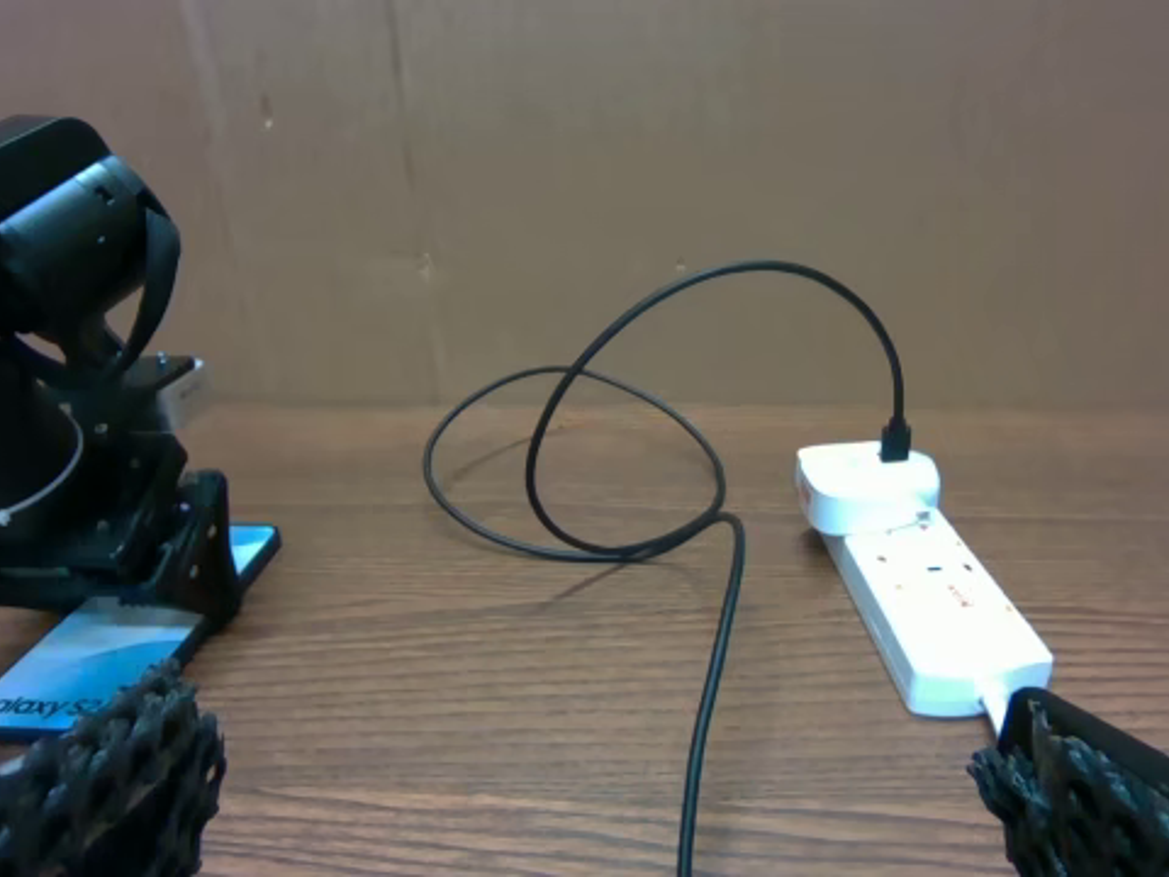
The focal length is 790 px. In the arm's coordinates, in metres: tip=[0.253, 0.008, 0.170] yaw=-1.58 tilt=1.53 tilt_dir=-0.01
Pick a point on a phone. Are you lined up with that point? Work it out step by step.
Phone: pixel (96, 654)
Going straight down, the gripper lands: below the picture
Gap right in the picture ≈ -0.246 m
Gap up in the picture ≈ 0.211 m
Picture right, in the arm's axes = (cos(yaw), sin(yaw)) = (cos(-1.58), sin(-1.58)) = (-0.009, -1.000)
Picture up, in the arm's axes = (-sin(yaw), cos(yaw)) = (1.000, -0.009)
Move = gap right · picture right + gap up · picture up = -0.246 · (-0.009, -1.000) + 0.211 · (1.000, -0.009) = (0.213, 0.244) m
New position = tip + move = (0.253, 0.008) + (0.213, 0.244) = (0.466, 0.252) m
Length of the move = √(0.213² + 0.244²) = 0.324 m
Lined up (within 0.02 m)? 0.324 ≥ 0.02, so no
